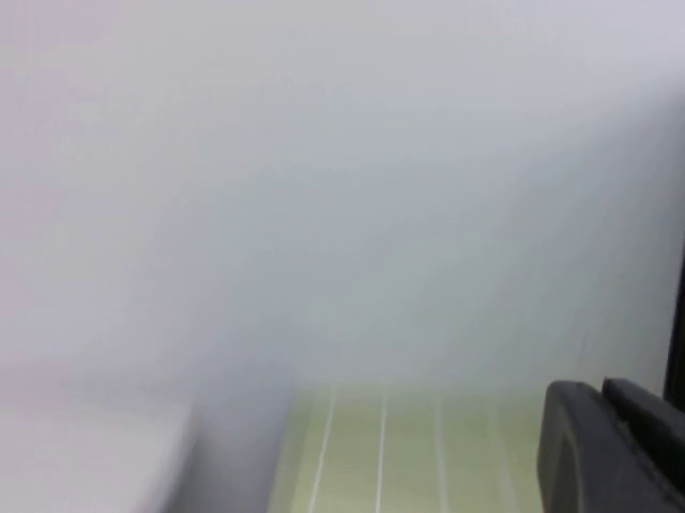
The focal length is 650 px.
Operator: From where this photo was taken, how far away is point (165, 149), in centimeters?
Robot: 58.1 cm
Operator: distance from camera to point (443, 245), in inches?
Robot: 23.4 in
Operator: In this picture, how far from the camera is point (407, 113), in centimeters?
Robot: 56.1 cm
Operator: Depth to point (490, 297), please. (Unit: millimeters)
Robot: 608 mm
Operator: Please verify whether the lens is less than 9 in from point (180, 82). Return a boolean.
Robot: False
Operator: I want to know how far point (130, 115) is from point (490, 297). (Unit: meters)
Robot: 0.364 m
